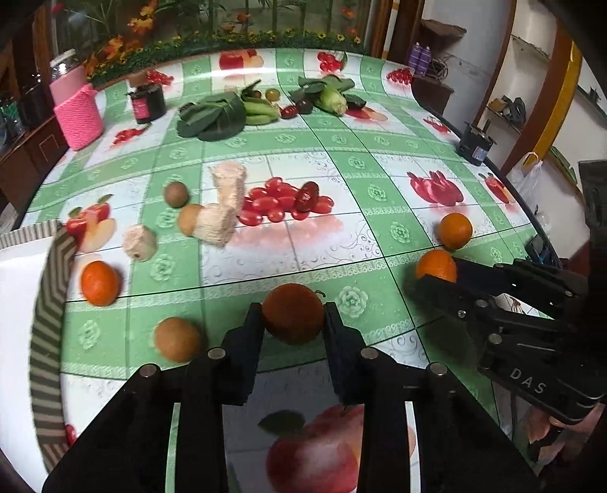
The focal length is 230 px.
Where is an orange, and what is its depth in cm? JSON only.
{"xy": [99, 281], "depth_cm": 11.5}
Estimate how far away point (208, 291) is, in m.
0.145
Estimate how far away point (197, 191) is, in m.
0.196
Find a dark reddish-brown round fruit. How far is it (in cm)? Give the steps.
Location: (294, 312)
Endpoints: (293, 283), (293, 344)
Apparent span = 344 − 283 = 61 px
Physical span ≈ 2.9 cm
Distance = focal length × physical span / apparent span = 230 × 2.9 / 61 = 10.9 cm
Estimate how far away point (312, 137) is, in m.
0.262
